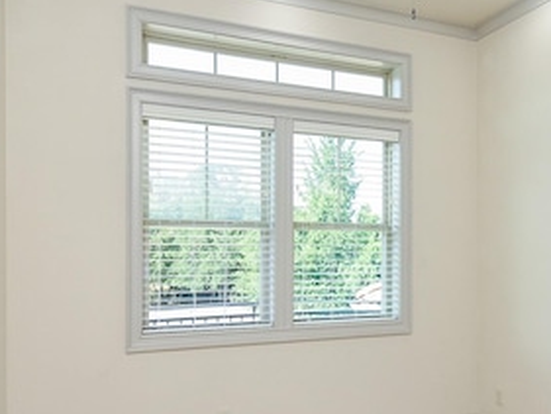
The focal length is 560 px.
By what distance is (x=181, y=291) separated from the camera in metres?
3.59

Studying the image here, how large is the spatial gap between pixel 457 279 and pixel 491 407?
0.99 metres

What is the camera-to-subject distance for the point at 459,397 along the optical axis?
160 inches

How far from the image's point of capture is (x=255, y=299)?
3739 millimetres

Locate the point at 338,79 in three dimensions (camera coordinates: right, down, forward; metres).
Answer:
(0.48, -0.91, 4.05)

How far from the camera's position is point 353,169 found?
13.2ft

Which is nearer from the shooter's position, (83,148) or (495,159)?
(83,148)

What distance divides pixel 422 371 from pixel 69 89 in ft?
9.84

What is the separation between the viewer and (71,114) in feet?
11.2

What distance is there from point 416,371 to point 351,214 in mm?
1267

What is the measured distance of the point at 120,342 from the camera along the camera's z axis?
341 centimetres

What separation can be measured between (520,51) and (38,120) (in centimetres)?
313

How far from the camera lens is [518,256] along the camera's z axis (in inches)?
147

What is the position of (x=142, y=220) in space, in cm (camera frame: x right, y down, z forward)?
(-77, 9, 350)

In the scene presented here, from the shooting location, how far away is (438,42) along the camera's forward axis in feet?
13.8

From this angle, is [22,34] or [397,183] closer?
[22,34]

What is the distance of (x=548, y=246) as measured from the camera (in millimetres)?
3470

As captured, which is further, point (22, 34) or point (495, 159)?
point (495, 159)

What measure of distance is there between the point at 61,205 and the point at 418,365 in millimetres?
2629

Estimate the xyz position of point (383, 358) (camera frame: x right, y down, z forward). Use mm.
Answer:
(796, 1098, 3912)

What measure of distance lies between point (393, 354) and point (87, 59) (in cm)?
276
